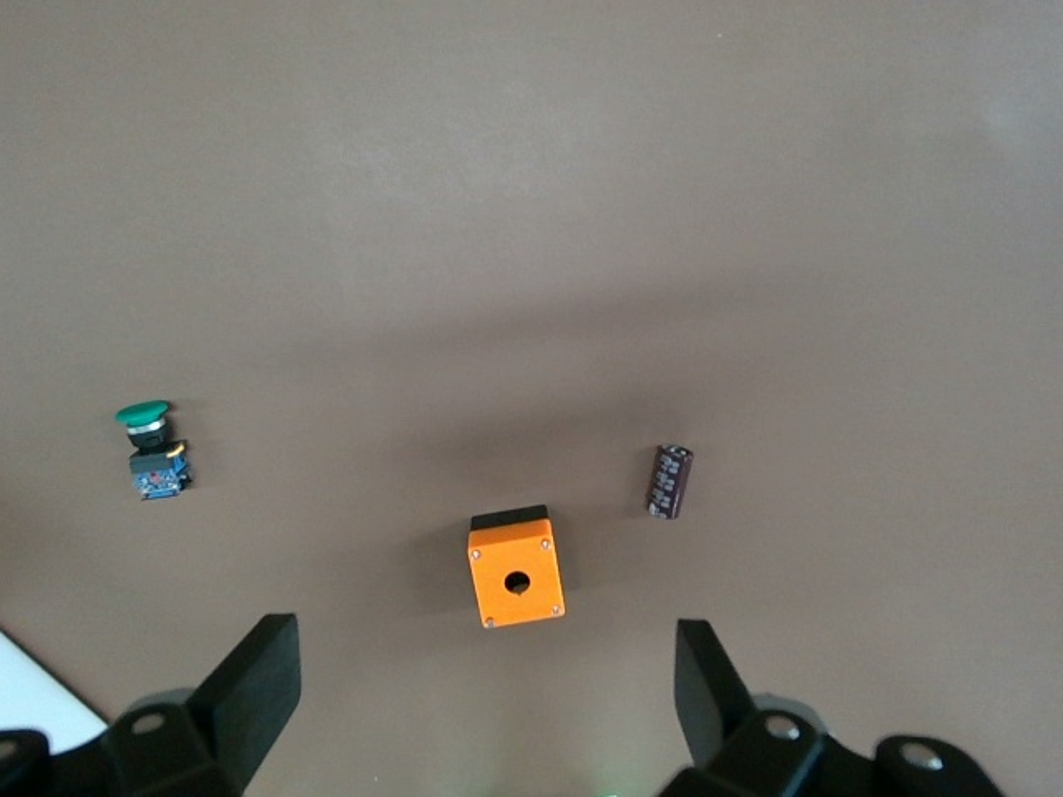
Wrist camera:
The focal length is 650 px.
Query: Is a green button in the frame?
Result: Yes.
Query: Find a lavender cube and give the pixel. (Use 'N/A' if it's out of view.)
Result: N/A
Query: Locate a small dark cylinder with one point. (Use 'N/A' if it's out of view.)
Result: [668, 479]
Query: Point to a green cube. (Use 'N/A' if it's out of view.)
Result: N/A
